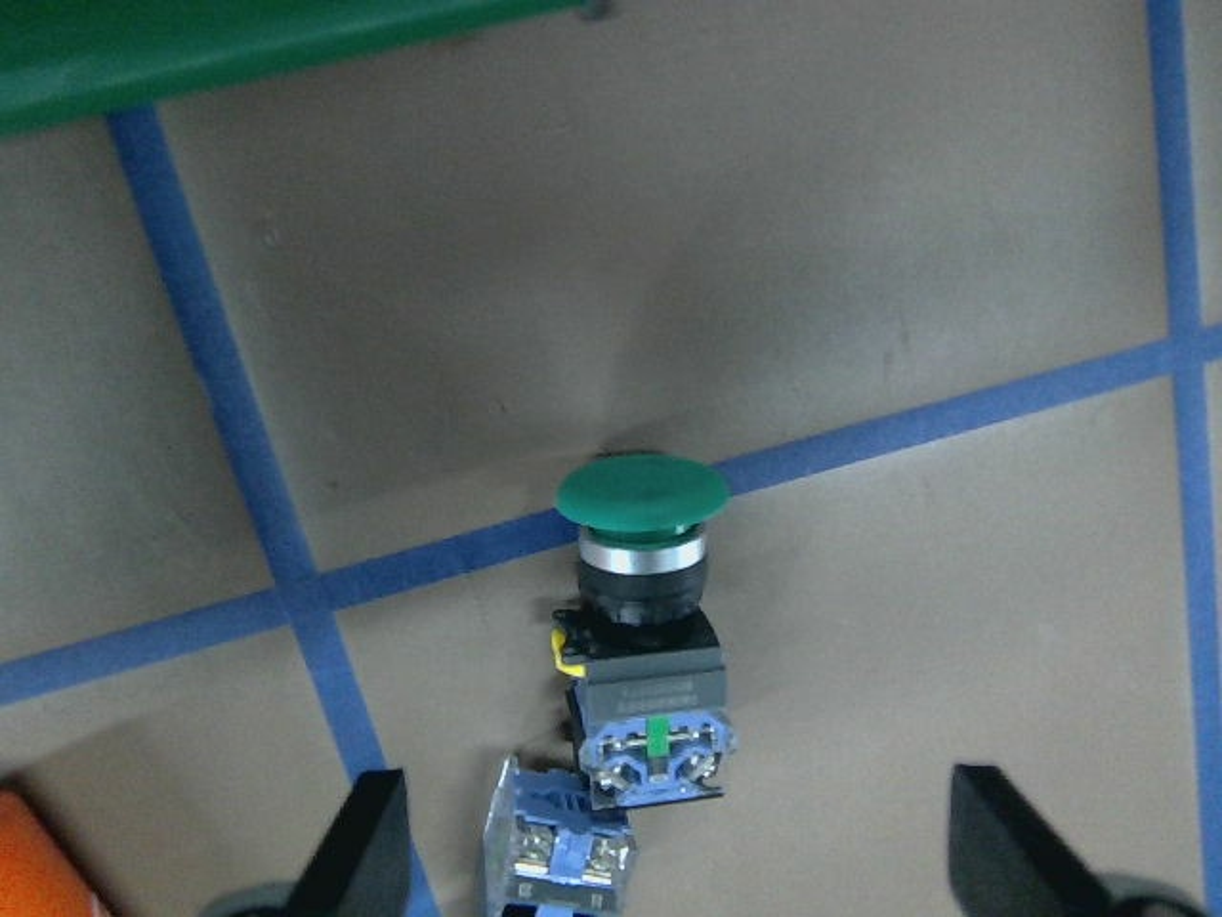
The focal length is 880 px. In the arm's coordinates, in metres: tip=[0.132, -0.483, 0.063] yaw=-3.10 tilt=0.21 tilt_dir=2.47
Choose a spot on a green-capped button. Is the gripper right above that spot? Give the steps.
Green-capped button: pixel (652, 497)
Spot straight below the gripper: (642, 677)
Gap right in the picture: about 0.002 m
Gap up in the picture: about 0.043 m
Picture right, in the arm's axes = (cos(yaw), sin(yaw)) = (cos(-3.10), sin(-3.10)) = (-0.999, -0.042)
Picture up, in the arm's axes = (-sin(yaw), cos(yaw)) = (0.042, -0.999)
Move = gap right * picture right + gap up * picture up = 0.002 * (-0.999, -0.042) + 0.043 * (0.042, -0.999) = (0.000, -0.043) m
New position = tip + move = (0.132, -0.483) + (0.000, -0.043) = (0.132, -0.526) m
Distance to move = sqrt(0.000^2 + (-0.043)^2) = 0.043 m
Lined up (within 0.02 m)? 0.043 >= 0.02, so no
